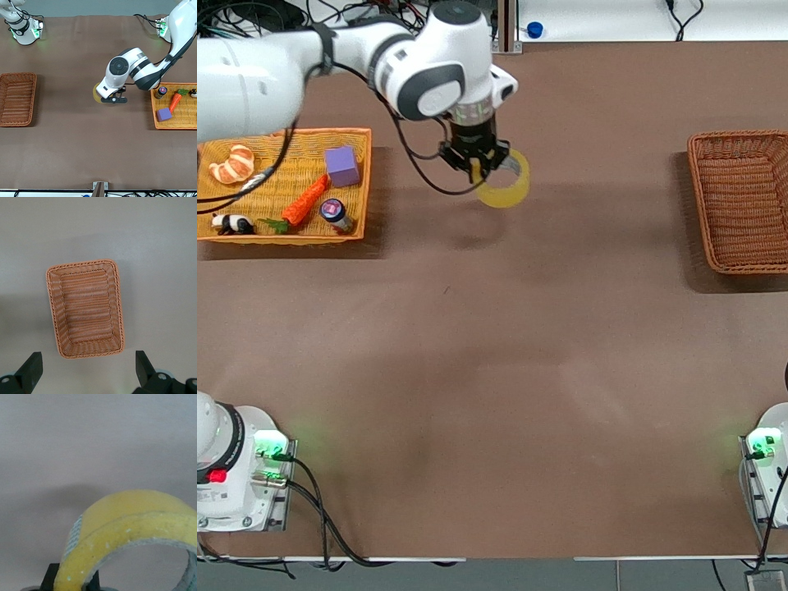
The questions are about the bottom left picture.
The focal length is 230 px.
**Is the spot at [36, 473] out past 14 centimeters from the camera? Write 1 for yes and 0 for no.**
1

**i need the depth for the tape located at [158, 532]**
approx. 11.9 centimeters

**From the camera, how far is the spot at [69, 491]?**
approx. 26.8 centimeters

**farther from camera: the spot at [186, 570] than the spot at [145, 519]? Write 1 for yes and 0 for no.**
1

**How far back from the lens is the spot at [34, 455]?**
approx. 25.6 centimeters

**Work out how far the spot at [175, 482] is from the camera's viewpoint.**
approx. 27.4 centimeters

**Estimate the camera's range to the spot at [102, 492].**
approx. 27.1 centimeters

